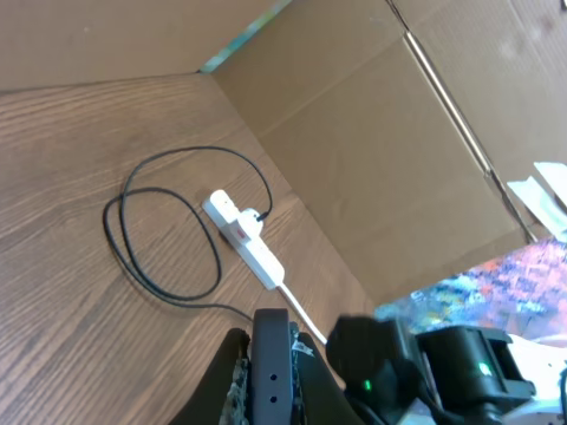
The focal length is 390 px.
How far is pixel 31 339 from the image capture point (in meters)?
0.354

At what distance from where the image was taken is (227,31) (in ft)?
2.707

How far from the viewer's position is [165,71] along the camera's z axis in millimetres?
794

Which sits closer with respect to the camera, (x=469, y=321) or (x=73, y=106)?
(x=73, y=106)

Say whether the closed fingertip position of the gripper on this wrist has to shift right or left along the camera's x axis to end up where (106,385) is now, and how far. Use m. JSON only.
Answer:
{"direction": "left", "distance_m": 0.180}

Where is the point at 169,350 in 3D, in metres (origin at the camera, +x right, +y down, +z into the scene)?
(-0.142, 0.171, 0.474)

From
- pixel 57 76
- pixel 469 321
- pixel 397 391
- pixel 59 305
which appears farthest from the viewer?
pixel 469 321

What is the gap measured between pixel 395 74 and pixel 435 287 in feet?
1.928

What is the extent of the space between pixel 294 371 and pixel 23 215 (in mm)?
433

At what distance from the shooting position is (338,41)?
90.6 centimetres

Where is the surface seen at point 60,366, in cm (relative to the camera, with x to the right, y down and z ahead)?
(-21.5, 14.9, 36.3)

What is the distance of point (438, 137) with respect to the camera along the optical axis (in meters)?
0.922

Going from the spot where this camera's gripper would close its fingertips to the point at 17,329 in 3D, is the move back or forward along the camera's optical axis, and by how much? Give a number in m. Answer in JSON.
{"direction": "forward", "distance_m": 0.252}

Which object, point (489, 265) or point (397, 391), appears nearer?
point (397, 391)

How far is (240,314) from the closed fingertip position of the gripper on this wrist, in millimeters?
543

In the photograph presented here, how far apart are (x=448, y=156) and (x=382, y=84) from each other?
0.236 metres

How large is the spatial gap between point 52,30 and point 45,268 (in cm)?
26.6

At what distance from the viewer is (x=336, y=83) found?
3.077 ft

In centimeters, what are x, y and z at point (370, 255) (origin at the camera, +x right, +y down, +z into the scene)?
(24.1, 12.0, 107.4)

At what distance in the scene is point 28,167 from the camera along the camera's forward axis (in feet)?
1.441

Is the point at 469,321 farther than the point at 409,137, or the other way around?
the point at 469,321

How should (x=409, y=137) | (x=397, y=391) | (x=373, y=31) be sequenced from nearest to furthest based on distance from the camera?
(x=397, y=391) → (x=373, y=31) → (x=409, y=137)

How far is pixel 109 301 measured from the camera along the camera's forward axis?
44.0cm

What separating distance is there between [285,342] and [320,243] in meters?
0.954

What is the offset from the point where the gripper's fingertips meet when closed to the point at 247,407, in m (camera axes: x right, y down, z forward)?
(-0.005, 0.006, -0.016)

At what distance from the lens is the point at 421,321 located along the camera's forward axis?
1.133 meters

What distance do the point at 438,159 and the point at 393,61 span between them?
257 mm
